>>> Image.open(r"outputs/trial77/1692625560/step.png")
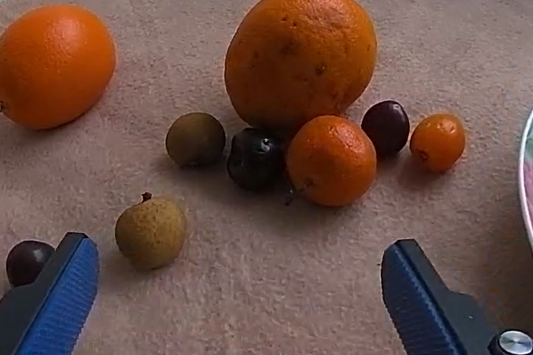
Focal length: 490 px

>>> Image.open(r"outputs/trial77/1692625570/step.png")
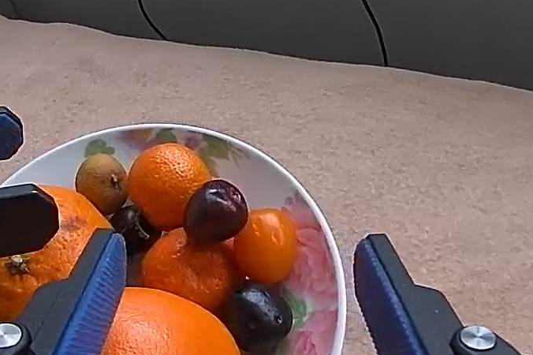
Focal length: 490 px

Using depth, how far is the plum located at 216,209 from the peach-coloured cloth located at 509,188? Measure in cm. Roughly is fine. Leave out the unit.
15

